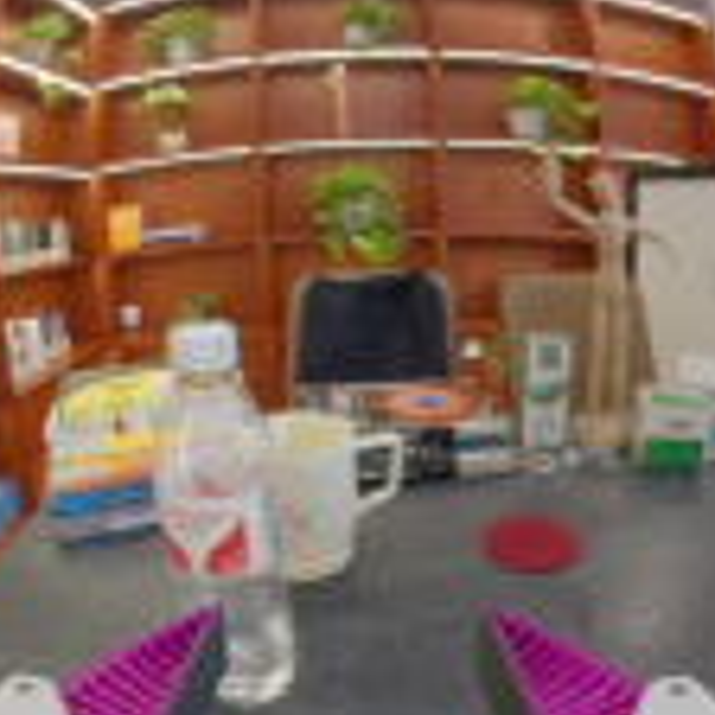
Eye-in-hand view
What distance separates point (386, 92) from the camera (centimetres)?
approximately 240.0 cm
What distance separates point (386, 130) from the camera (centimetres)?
approximately 244.8 cm
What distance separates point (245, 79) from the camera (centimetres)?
approximately 239.4 cm
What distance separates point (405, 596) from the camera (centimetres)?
approximately 38.4 cm
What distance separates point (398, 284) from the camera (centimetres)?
approximately 119.5 cm
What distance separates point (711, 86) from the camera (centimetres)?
approximately 225.9 cm
